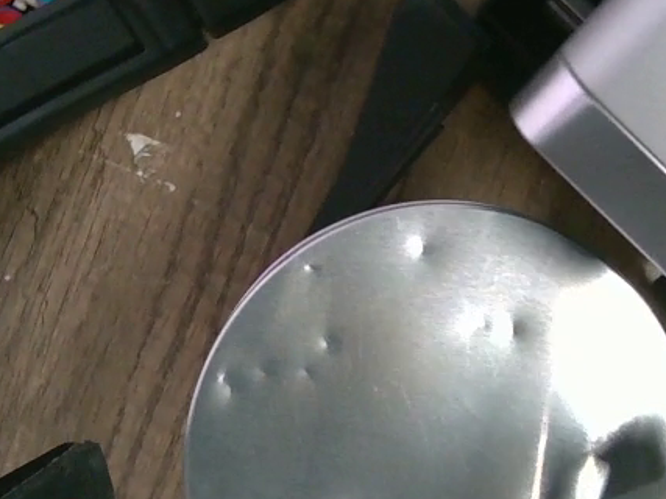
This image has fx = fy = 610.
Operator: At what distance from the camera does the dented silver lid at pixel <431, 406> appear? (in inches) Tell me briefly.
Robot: Maybe 3.8 inches.
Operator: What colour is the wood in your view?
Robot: Brown
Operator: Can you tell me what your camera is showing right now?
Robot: I see a round, dented, shiny metal object on a brown wood-grain surface, with some black items and a silver-grey object with a rounded corner near the edges.
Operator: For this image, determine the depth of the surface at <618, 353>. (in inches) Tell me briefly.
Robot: 3.7 inches or so.
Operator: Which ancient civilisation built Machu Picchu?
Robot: The Inca
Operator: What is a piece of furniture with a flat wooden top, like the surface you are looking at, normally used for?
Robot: Putting things on
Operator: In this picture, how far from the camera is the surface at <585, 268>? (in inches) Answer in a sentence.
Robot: The surface at <585, 268> sits about 3.8 inches away.
